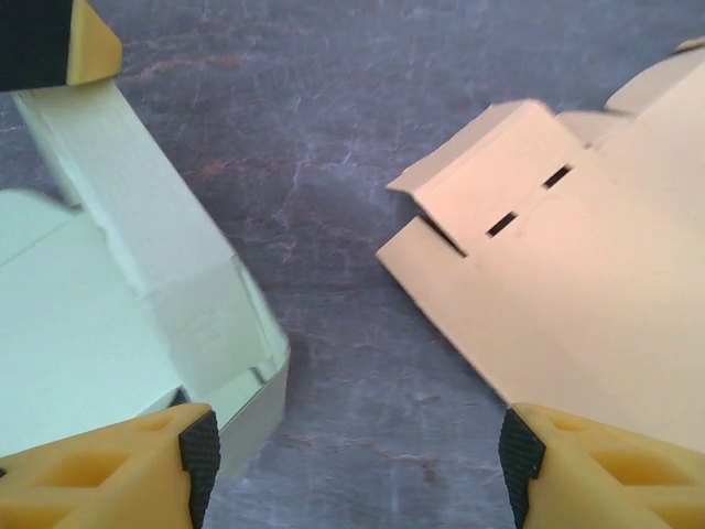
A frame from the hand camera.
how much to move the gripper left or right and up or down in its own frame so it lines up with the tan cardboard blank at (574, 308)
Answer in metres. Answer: Move 0.113 m right and 0.048 m down.
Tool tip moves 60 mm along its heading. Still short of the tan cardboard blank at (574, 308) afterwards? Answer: yes
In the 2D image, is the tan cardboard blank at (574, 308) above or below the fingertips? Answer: The tan cardboard blank at (574, 308) appears above the fingertips in the 2D image.
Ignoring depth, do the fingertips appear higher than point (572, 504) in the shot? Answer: Yes.
